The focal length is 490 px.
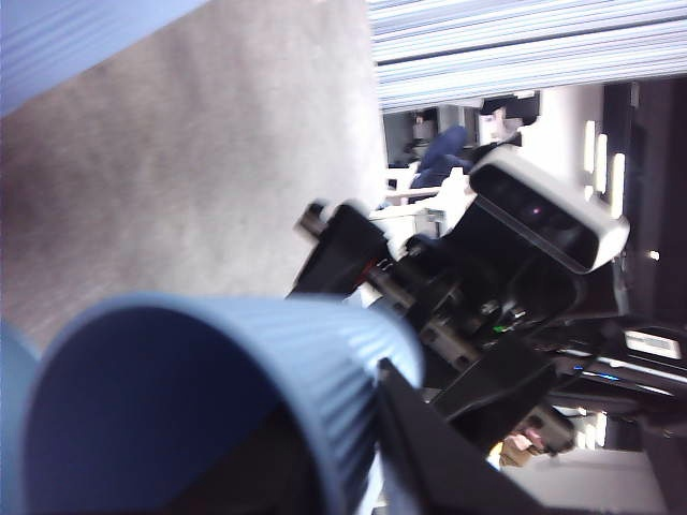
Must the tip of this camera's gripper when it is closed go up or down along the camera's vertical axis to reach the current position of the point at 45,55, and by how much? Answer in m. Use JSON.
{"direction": "up", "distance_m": 0.094}

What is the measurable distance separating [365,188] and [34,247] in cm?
53.8

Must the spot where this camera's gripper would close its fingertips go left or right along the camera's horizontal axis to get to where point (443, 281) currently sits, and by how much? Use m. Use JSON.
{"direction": "right", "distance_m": 0.041}

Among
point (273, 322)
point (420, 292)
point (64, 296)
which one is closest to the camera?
point (273, 322)

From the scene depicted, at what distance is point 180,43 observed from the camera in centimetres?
32.3

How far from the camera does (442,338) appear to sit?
0.710 ft

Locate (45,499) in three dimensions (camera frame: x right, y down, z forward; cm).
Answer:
(-6.5, 5.1, 10.3)

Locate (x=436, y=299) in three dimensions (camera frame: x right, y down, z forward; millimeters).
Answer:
(37, 18, 214)

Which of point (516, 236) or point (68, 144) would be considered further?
point (68, 144)

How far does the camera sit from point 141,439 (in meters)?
0.127

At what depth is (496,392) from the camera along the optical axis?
191 millimetres

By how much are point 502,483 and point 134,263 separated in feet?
0.857

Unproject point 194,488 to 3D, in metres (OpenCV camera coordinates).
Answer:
(-0.023, 0.034, 0.072)

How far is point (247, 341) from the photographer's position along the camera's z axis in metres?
0.084

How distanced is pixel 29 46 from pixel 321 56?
44.6 centimetres

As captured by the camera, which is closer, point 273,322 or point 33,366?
point 273,322

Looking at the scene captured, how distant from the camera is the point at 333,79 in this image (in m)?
0.592

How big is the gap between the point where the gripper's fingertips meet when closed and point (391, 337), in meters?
0.019

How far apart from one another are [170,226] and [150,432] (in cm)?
20.5

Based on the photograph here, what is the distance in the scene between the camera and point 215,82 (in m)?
0.359

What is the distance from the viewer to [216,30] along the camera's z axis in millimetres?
360

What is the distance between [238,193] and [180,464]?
27.7cm

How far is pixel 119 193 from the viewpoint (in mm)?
273

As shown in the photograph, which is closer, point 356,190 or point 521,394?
point 521,394

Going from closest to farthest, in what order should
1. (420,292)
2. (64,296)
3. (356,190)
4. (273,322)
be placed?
1. (273,322)
2. (420,292)
3. (64,296)
4. (356,190)

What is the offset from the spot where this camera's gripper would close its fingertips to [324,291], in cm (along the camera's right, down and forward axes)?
(-1.2, -1.5, 8.4)

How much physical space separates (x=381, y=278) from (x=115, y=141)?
0.555 feet
